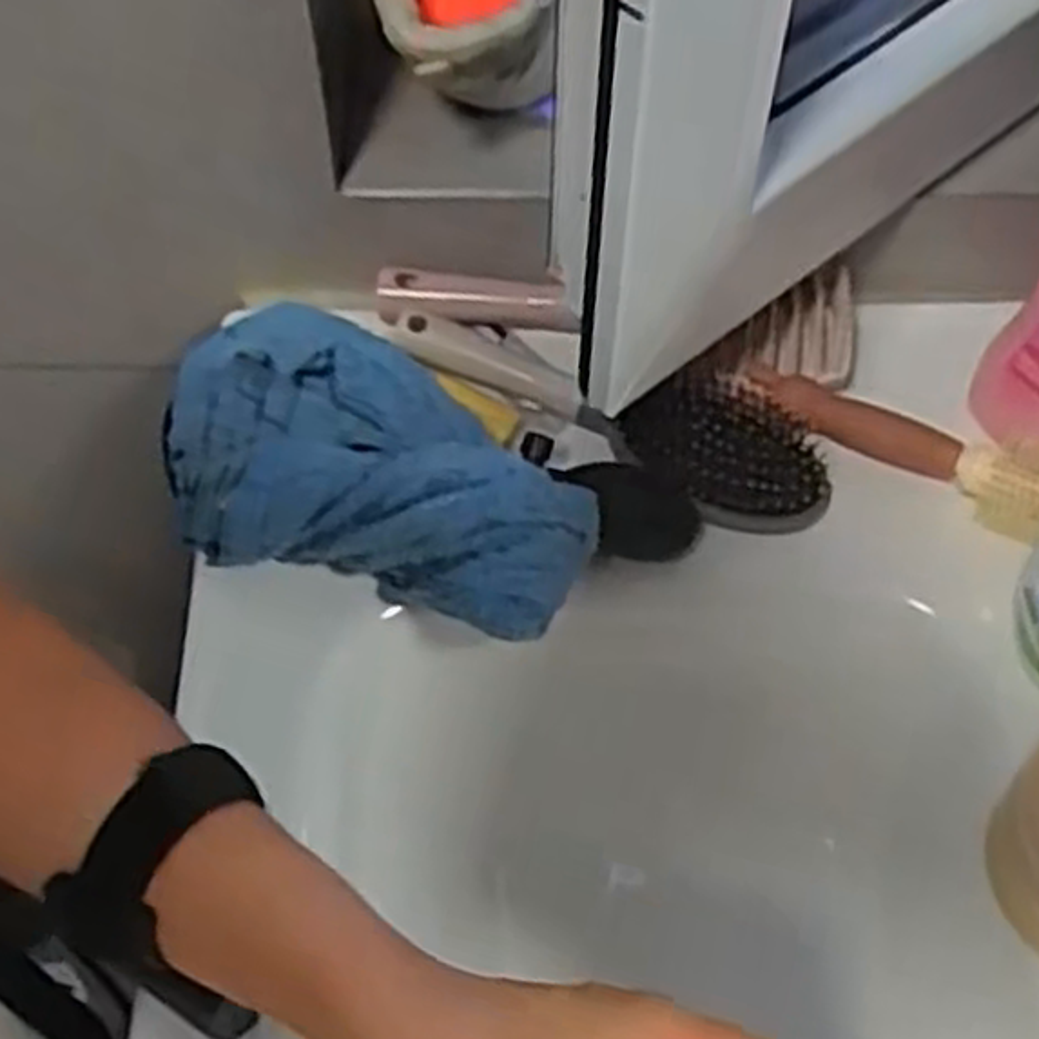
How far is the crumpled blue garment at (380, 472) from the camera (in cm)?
61.1
